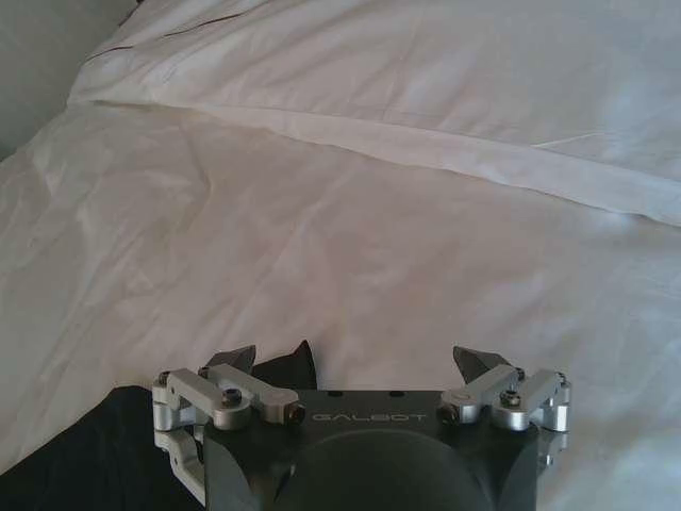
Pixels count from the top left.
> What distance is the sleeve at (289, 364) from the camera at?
I'd estimate 12.1 inches.
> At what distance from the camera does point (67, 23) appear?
I'd say 106.6 inches.
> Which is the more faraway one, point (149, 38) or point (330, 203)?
The more distant is point (149, 38).
